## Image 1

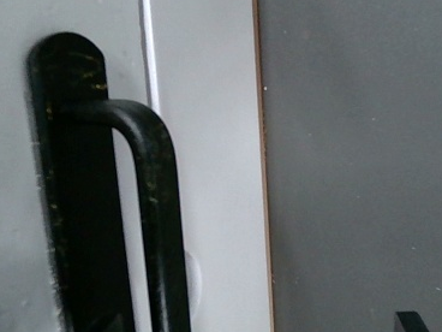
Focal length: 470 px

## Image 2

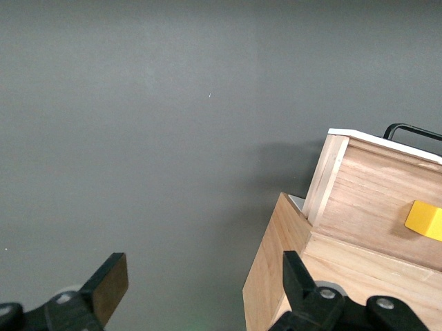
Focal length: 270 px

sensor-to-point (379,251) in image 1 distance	278 millimeters
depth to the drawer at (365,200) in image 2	454 millimeters
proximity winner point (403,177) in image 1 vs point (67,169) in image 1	Point (67,169) in image 1
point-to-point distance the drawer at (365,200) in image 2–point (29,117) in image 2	669 millimeters
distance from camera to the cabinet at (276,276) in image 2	450 millimeters
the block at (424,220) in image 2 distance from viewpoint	422 millimeters
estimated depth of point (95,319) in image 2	87 millimeters
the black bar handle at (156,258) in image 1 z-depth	145 millimeters
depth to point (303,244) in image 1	301 millimeters
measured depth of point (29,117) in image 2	547 millimeters
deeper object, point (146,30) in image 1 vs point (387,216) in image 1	Point (387,216) in image 1
